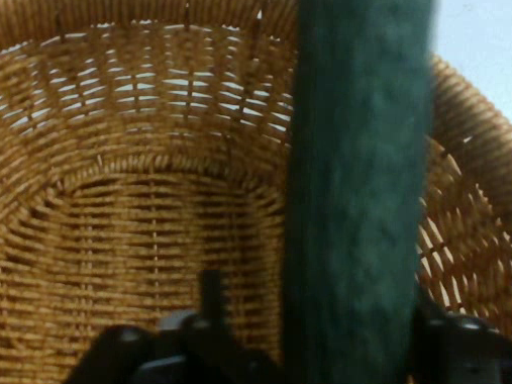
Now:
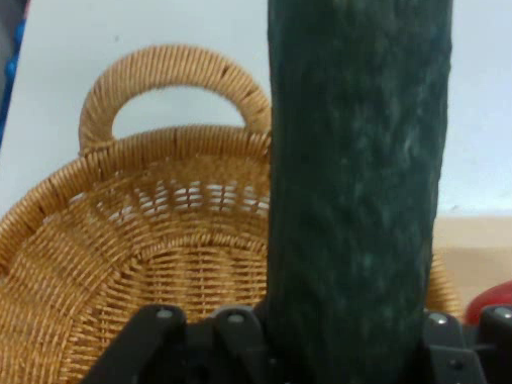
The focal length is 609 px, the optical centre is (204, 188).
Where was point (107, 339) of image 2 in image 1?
[4, 310]
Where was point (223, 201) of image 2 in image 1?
[190, 104]
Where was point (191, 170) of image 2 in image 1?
[140, 48]
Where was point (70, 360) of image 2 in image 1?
out of view
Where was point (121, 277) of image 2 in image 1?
[31, 216]
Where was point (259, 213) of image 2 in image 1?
[243, 124]
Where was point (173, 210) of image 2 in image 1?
[113, 117]
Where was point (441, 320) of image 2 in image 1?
on the gripper
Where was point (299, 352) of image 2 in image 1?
moved
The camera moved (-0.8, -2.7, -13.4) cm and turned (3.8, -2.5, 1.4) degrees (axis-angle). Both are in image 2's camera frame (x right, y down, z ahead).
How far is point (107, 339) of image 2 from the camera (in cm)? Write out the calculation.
Same point in image 1: (4, 310)
Lens distortion: small
Without the rotation = (4, 310) rotated by (-3.8, 2.5, -1.4) degrees = (34, 355)
Shift in x = 34 - 107 = -73 px
Pixels from centre = 34 - 204 = -170 px
Depth = (focal length * move right - pixels from centre * move ahead) / shift = (609 * (-0.8) - (-170) * (-13.4)) / (-73) = (-487.2 - 2278) / (-73) = -2765.2 / (-73) = 37.9 cm
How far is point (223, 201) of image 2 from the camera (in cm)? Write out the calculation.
Same point in image 1: (190, 104)
Lens distortion: small
Without the rotation = (190, 104) rotated by (-3.8, 2.5, -1.4) degrees = (215, 145)
Shift in y = 145 - 201 = -56 px
Pixels from centre = 145 - 188 = -43 px
Depth = (focal length * move down - pixels from centre * move ahead) / shift = (609 * (-2.7) - (-43) * (-13.4)) / (-56) = (-1644.3 - 576.2) / (-56) = -2220.5 / (-56) = 39.7 cm
